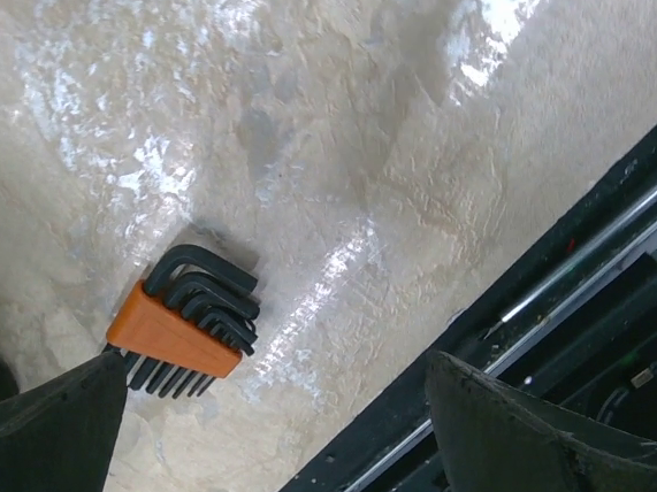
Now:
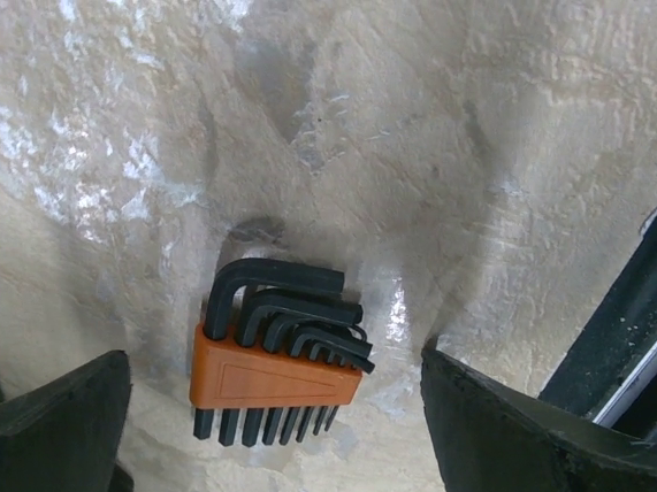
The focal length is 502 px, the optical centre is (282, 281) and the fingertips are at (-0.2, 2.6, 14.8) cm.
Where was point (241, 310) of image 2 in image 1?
[174, 281]
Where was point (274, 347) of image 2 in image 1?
[188, 315]
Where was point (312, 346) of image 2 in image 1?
[215, 324]
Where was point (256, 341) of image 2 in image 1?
[176, 307]
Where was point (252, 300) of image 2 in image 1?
[187, 276]
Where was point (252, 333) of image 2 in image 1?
[176, 300]
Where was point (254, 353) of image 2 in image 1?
[173, 315]
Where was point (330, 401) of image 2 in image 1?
[211, 372]
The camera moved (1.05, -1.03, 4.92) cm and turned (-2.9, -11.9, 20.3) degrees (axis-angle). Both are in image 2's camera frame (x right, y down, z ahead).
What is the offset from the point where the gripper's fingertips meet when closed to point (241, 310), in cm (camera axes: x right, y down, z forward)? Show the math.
In image 1: (174, 281)
Lens distortion: small
With the camera's turn undone = (174, 281) rotated by (2.9, 11.9, -20.3) degrees = (280, 275)
Parallax in x = 280 - 241 = 39 px
Pixels from centre = 280 - 282 = -2 px
Depth = (focal length × move right - pixels from centre × move ahead) / parallax = (502 × 1.05 - (-2) × 4.92) / 39 = (527.1 - (-9.84)) / 39 = 536.94 / 39 = 13.8 cm
Right of the camera = (x - centre x) × depth / focal length = (241 - 282) × 13.8 / 502 = -1.1 cm
Down from the camera = (y - centre y) × depth / focal length = (310 - 281) × 13.8 / 502 = 0.8 cm
Offset = (right, down, depth) - fingertips = (-1.1, 0.8, 13.8) - (-0.2, 2.6, 14.8) = (-0.9, -1.8, -1.0) cm
Between the fingers? no
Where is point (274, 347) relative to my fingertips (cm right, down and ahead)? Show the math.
In image 1: (188, 315)
Lens distortion: small
With the camera's turn undone = (188, 315) rotated by (2.9, 11.9, -20.3) degrees = (304, 301)
Parallax in y = 301 - 347 = -46 px
Pixels from centre = 301 - 281 = 20 px
Depth = (focal length × move down - pixels from centre × move ahead) / parallax = (502 × (-1.03) - 20 × 4.92) / (-46) = (-517.06 - 98.4) / (-46) = -615.46 / (-46) = 13.4 cm
Right of the camera = (x - centre x) × depth / focal length = (274 - 282) × 13.4 / 502 = -0.2 cm
Down from the camera = (y - centre y) × depth / focal length = (347 - 281) × 13.4 / 502 = 1.8 cm
Offset = (right, down, depth) - fingertips = (-0.2, 1.8, 13.4) - (-0.2, 2.6, 14.8) = (0.0, -0.8, -1.4) cm
Between the fingers? maybe
